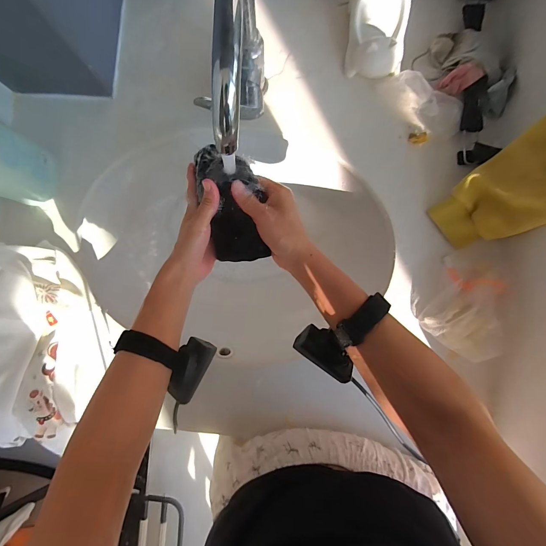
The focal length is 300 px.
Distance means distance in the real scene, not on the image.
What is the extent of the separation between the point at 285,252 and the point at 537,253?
30.9 centimetres

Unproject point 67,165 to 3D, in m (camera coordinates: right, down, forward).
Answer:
(-0.323, -0.169, 0.448)

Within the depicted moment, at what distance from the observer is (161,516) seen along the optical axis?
1.160m

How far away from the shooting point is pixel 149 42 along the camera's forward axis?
0.458 m

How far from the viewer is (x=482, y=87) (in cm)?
44.5

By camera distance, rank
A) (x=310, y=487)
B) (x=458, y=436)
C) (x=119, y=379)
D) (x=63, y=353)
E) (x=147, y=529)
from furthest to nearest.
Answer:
(x=147, y=529) → (x=63, y=353) → (x=310, y=487) → (x=119, y=379) → (x=458, y=436)

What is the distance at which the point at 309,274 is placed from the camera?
1.092 ft

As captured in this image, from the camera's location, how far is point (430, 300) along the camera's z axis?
44.4 centimetres

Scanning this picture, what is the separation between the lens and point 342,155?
1.545 feet

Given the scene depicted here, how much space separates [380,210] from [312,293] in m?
0.210

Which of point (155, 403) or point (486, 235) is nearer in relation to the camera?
point (155, 403)

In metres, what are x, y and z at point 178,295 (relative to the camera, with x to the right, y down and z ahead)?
(-0.110, 0.025, 0.344)

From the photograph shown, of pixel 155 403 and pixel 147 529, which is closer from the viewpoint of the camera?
pixel 155 403

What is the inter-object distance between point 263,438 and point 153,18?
65.5cm

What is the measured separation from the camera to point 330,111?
0.463 m

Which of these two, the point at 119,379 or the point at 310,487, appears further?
the point at 310,487

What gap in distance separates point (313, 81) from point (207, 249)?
32.2cm

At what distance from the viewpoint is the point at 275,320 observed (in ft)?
2.344

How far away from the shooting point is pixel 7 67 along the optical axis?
432mm

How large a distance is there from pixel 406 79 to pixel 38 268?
0.606 metres

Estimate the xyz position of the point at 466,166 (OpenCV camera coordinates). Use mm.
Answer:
(280, -156, 454)

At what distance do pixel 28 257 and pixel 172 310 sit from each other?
0.843 feet

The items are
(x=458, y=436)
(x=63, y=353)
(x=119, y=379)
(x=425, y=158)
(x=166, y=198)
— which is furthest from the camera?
(x=166, y=198)
